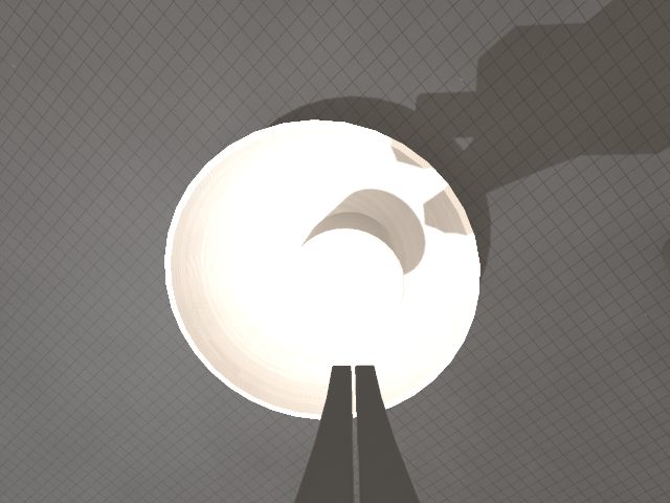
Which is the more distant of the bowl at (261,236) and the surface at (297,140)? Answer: The farther one is the bowl at (261,236).
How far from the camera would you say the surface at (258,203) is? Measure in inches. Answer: The surface at (258,203) sits about 7.9 inches away.
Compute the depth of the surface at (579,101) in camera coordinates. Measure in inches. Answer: It's about 7.3 inches away.
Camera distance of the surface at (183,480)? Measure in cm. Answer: 27.4 centimetres from the camera.
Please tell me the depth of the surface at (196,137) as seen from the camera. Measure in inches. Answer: Approximately 8.1 inches.
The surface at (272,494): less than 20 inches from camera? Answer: yes
